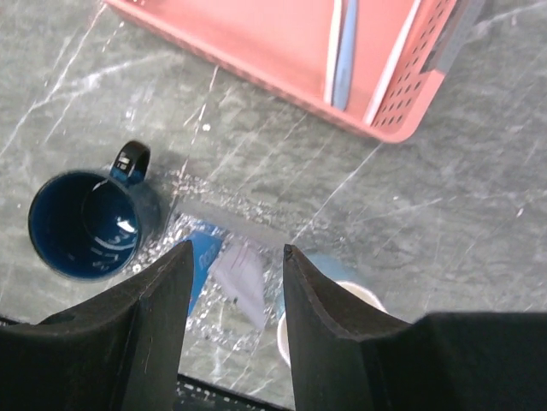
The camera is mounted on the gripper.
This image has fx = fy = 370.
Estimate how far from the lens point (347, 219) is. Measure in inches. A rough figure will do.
Maybe 15 inches.
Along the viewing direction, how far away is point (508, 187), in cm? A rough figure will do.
It's roughly 39 centimetres from the lens.
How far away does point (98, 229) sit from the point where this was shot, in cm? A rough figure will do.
Roughly 35 centimetres.
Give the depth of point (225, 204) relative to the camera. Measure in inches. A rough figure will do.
15 inches or so.
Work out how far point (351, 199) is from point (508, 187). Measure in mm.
About 160 millimetres.
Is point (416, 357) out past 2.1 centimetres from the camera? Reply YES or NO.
YES.
